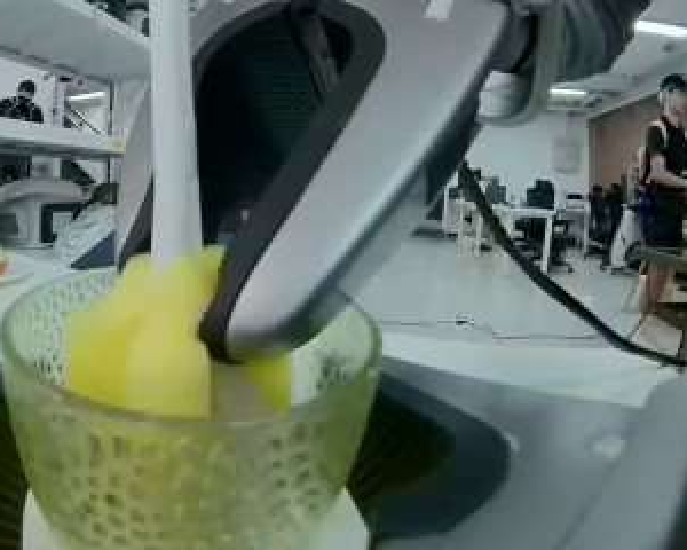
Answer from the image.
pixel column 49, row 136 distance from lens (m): 0.612
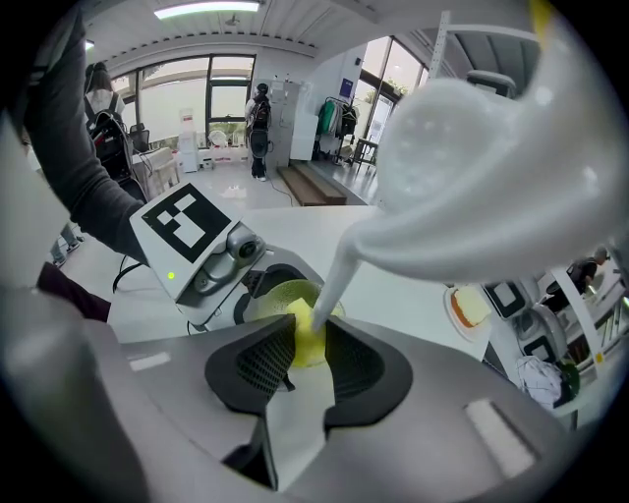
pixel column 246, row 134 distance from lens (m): 2.526
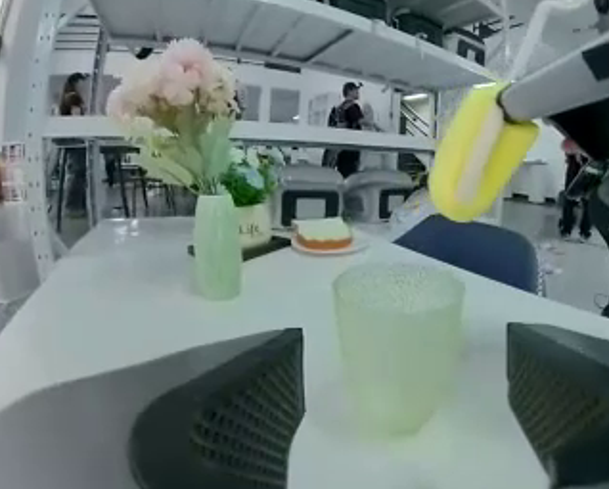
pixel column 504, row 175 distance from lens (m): 0.135
